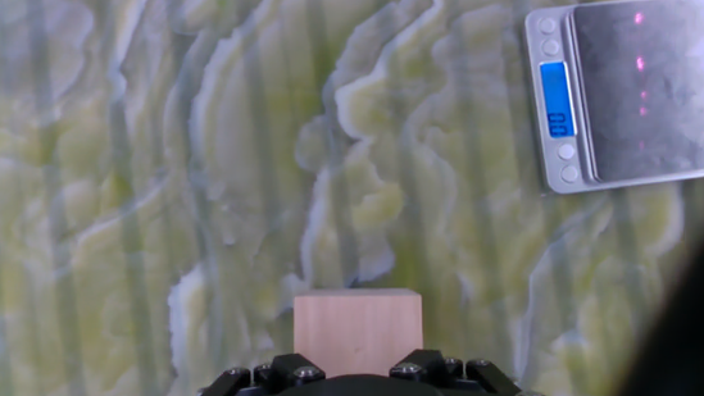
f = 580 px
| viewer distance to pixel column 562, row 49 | 13.0 inches |
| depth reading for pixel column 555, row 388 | 12.8 inches |
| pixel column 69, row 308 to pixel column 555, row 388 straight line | 11.0 inches |
